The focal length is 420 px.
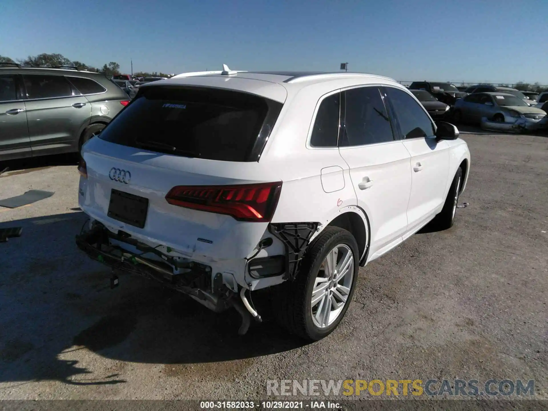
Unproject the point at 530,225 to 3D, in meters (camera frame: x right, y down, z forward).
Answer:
(3.55, 0.28, 5.80)

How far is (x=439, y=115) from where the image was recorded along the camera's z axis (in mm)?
19438

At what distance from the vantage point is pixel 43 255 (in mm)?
4270

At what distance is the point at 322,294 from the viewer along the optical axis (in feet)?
9.81

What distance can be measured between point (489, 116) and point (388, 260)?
1622 cm

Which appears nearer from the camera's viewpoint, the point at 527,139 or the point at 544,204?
the point at 544,204

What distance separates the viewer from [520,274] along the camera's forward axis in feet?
14.1

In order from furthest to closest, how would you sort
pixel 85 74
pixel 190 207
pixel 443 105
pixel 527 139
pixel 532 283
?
pixel 443 105, pixel 527 139, pixel 85 74, pixel 532 283, pixel 190 207

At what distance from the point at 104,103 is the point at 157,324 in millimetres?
6235

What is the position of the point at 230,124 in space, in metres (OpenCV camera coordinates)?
(-0.28, -0.52, 2.68)

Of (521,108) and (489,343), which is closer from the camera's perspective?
(489,343)

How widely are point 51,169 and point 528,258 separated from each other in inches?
309

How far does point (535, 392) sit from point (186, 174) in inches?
102

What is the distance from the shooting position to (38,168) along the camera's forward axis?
8.02m

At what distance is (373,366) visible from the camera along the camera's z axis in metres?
2.85

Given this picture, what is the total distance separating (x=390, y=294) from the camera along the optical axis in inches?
151

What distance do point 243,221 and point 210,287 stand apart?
0.49m

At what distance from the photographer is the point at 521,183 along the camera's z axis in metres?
8.27

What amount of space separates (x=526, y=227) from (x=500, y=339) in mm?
3126

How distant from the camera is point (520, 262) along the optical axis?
4.59 metres

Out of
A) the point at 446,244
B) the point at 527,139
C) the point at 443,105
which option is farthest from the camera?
the point at 443,105

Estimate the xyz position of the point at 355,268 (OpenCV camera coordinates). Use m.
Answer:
(0.64, 0.50, 3.29)

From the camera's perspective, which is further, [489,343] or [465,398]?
[489,343]
